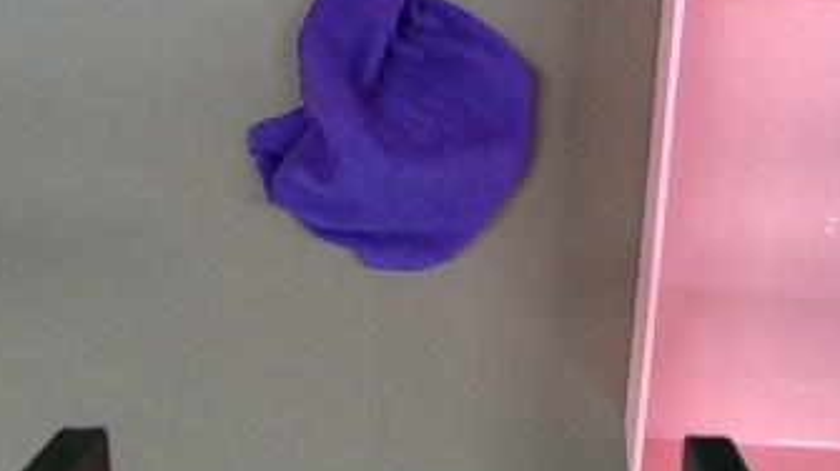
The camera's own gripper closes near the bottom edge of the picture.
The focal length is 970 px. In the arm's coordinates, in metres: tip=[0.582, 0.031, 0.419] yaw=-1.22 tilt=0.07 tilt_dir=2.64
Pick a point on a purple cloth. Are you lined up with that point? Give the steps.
Purple cloth: pixel (394, 121)
Where the gripper would land: (483, 88)
Error right in the image: about -0.051 m
Error up in the image: about -0.018 m
Image right, in the arm's axes = (cos(yaw), sin(yaw)) = (cos(-1.22), sin(-1.22)) = (0.344, -0.939)
Image up, in the arm's axes = (-sin(yaw), cos(yaw)) = (0.939, 0.344)
Move = error right * image right + error up * image up = -0.051 * (0.344, -0.939) + (-0.018) * (0.939, 0.344) = (-0.034, 0.042) m
Target = tip + move = (0.582, 0.031) + (-0.034, 0.042) = (0.548, 0.073) m
Distance to move = sqrt((-0.034)^2 + 0.042^2) = 0.054 m
Lined up (within 0.02 m)? 0.054 >= 0.02, so no
